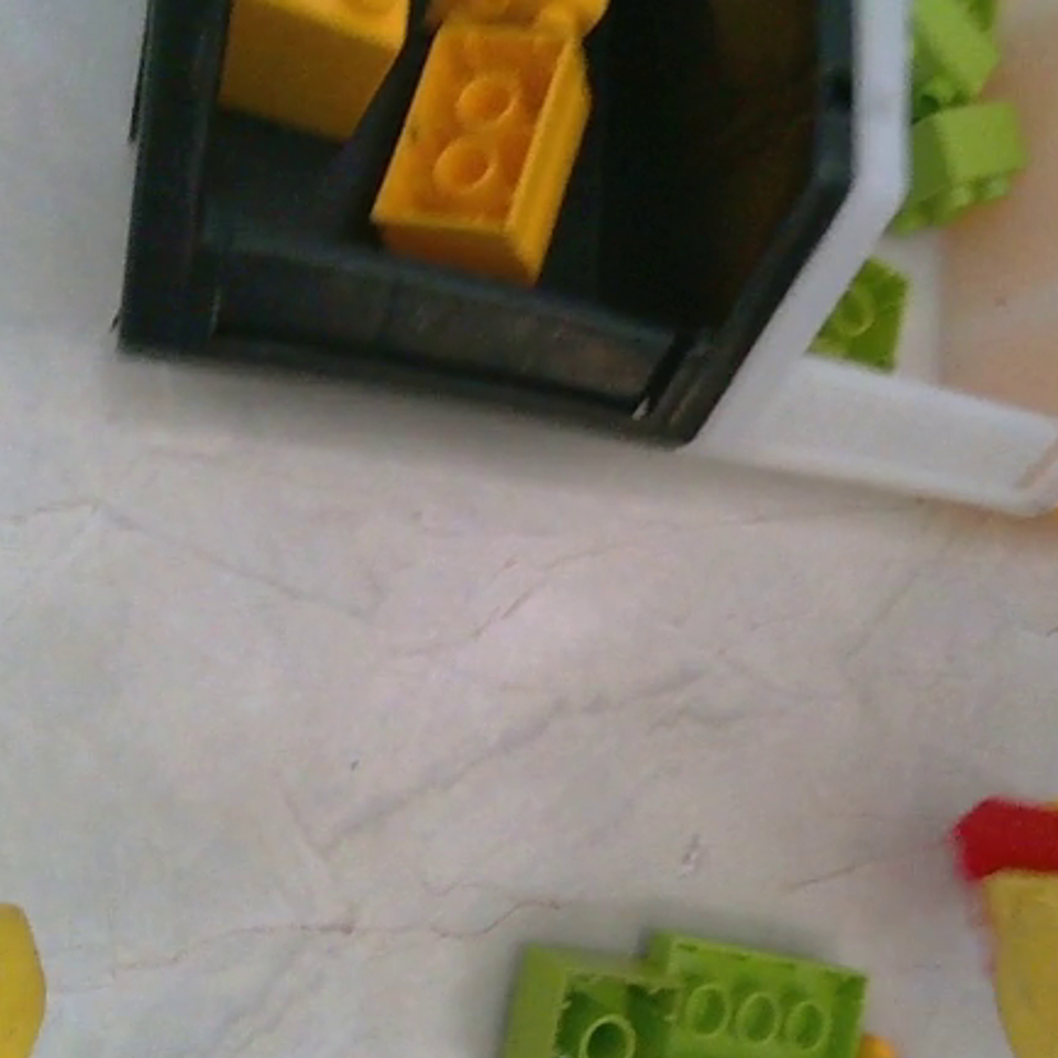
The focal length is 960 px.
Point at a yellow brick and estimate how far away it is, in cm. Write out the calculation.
Pixel: (499, 116)
Edges: (406, 120), (569, 169)
Size in pixels = sqrt((569 - 406)^2 + (169 - 120)^2) = 170 px
True size: about 3.6 cm
Depth = focal length * true size / size in pixels = 960 * 3.6 / 170 = 20.3 cm
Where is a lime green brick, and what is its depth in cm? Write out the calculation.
Pixel: (966, 147)
Edges: (940, 113), (964, 208)
Size in pixels = sqrt((964 - 940)^2 + (208 - 113)^2) = 98 px
True size: about 2.5 cm
Depth = focal length * true size / size in pixels = 960 * 2.5 / 98 = 24.5 cm
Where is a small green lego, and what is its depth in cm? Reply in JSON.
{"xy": [770, 1020], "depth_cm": 23.7}
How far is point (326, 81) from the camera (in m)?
0.188
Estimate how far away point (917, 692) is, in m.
0.280
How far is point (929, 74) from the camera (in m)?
0.254
